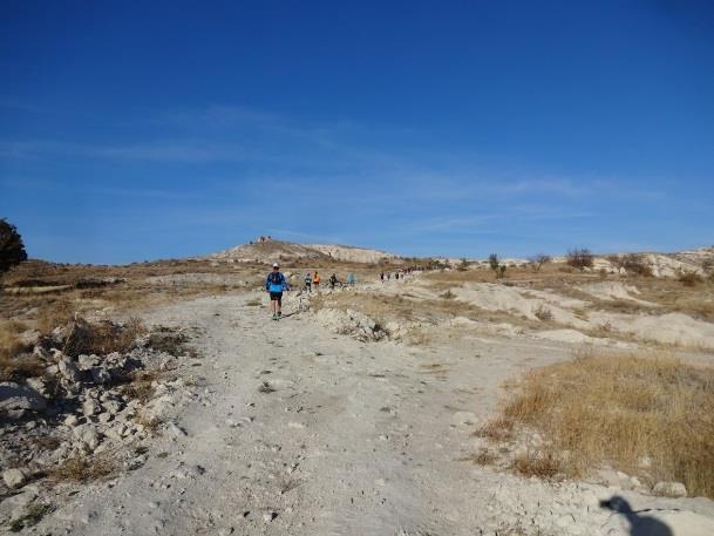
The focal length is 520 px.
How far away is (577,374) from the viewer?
1134 centimetres

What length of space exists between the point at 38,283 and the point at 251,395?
37.7 meters

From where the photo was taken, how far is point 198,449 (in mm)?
6887

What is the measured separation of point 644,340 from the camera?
24.3 metres

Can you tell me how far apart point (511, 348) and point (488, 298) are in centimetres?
1660

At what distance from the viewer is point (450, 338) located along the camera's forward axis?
17.3 metres

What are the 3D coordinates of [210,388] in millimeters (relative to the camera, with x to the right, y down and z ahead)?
(-2674, 2203, 9531)

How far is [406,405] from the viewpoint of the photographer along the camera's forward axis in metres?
9.44

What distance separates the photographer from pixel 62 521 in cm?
498

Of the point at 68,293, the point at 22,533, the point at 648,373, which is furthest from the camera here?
the point at 68,293

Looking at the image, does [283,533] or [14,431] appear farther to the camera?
[14,431]

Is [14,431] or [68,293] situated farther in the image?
[68,293]

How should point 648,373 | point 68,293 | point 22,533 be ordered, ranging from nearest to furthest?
point 22,533 < point 648,373 < point 68,293

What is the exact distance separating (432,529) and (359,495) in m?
0.94

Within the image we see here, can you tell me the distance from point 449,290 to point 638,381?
76.8 feet

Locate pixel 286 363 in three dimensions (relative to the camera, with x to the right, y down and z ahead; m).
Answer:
(-1.62, 2.19, 12.03)

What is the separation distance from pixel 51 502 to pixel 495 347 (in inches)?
522

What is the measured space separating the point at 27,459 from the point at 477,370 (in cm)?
969

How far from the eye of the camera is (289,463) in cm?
659

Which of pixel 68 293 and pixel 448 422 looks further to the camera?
pixel 68 293

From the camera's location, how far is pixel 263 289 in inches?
1553

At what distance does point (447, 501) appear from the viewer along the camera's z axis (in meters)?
5.79

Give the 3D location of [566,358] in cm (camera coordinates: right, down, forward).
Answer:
(597, 257, 1485)
